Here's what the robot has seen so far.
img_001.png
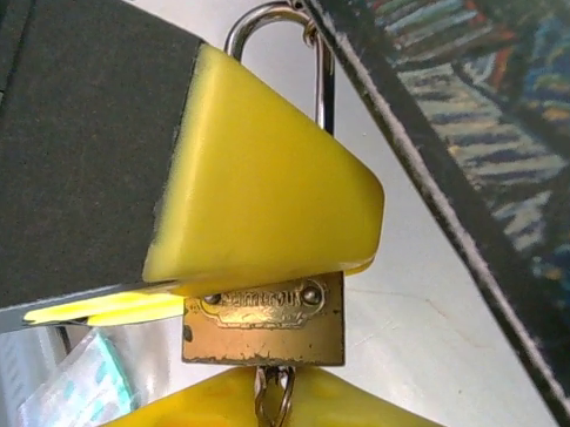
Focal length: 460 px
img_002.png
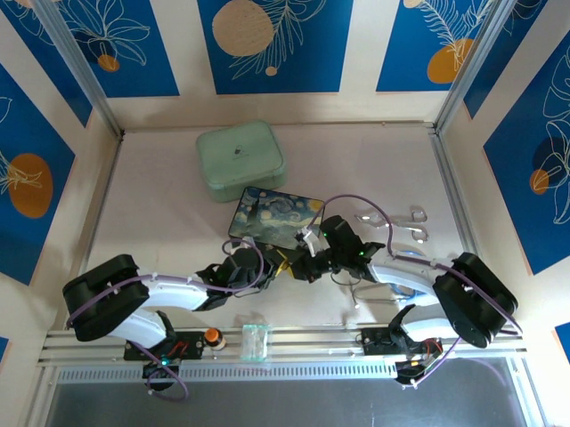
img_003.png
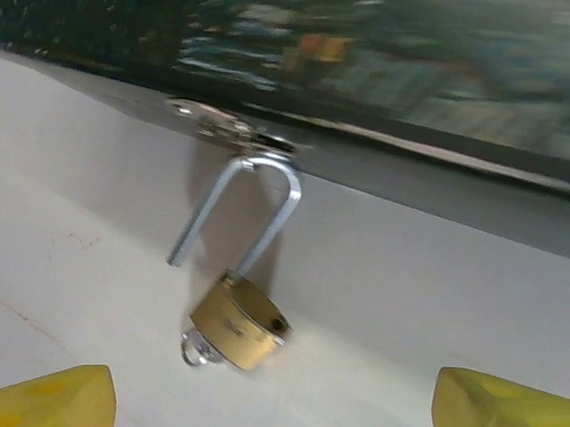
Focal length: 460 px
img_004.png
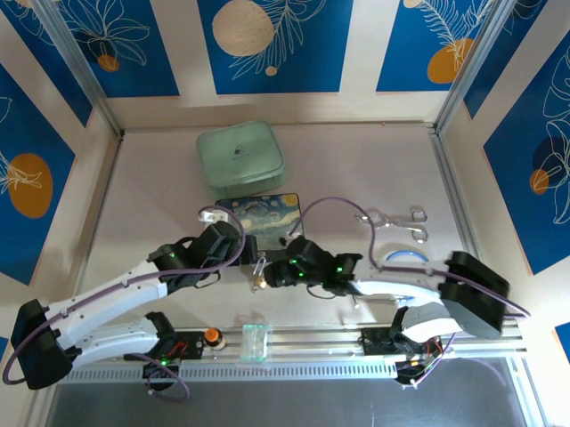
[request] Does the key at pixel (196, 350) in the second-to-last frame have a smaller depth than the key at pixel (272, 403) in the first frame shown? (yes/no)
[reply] no
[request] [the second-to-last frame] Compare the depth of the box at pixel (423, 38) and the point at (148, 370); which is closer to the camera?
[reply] the box at pixel (423, 38)
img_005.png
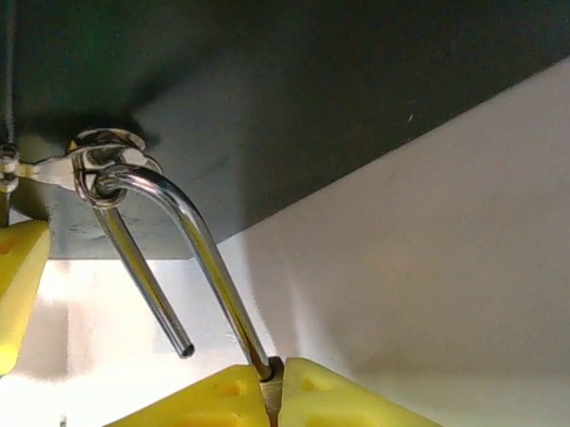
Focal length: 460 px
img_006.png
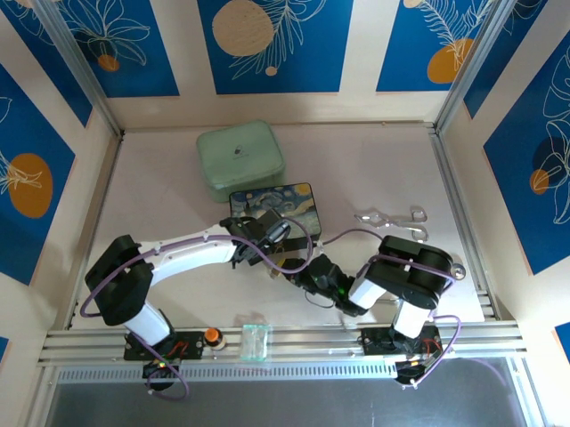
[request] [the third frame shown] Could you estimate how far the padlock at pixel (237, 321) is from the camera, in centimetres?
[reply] 15.5 centimeters
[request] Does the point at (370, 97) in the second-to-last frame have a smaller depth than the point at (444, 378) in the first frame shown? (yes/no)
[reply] yes
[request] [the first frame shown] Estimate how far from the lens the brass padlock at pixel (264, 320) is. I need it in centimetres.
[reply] 8.1 centimeters
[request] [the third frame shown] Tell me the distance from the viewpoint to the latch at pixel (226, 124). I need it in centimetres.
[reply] 10.3 centimeters
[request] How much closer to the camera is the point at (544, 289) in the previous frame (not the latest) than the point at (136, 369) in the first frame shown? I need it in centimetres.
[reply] 16.0 centimeters
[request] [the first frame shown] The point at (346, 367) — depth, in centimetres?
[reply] 15.8 centimeters
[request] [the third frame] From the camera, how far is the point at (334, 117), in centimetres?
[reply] 7.9 centimeters
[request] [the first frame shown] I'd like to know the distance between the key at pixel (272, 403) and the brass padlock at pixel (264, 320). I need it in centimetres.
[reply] 1.8 centimeters
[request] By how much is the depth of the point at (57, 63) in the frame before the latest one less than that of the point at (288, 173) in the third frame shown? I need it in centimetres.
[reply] 6.4 centimeters
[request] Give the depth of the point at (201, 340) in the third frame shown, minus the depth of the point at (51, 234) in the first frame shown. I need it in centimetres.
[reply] 11.8 centimeters
